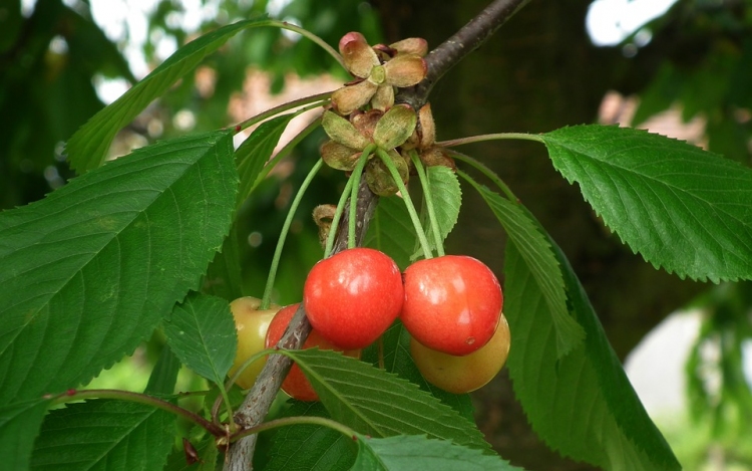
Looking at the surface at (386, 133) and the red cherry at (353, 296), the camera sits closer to the red cherry at (353, 296).
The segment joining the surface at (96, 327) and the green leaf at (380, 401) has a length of 6cm.
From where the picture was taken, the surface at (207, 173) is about 27cm away.
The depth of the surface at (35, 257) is 25cm.
